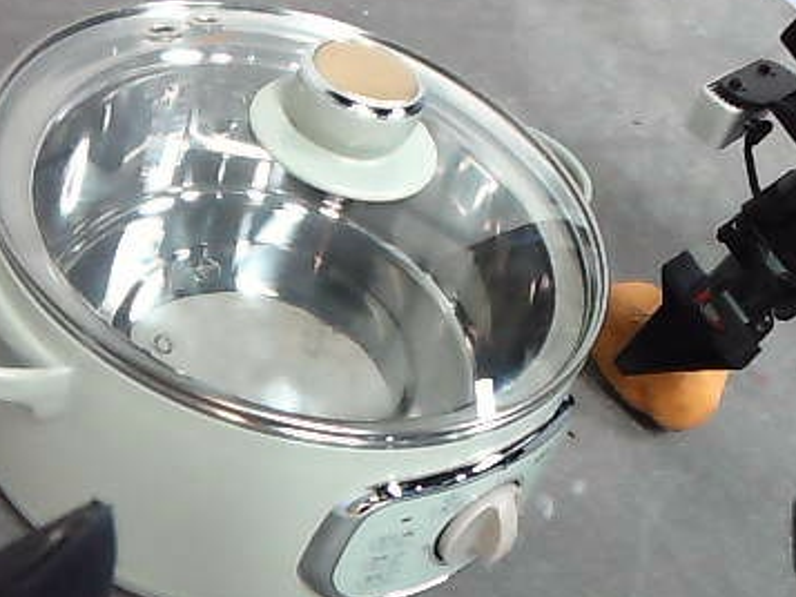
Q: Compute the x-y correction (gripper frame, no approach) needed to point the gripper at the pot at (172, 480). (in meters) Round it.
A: It's 0.09 meters left and 0.09 meters down.
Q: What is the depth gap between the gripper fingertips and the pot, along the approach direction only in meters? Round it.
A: It's 0.17 meters.
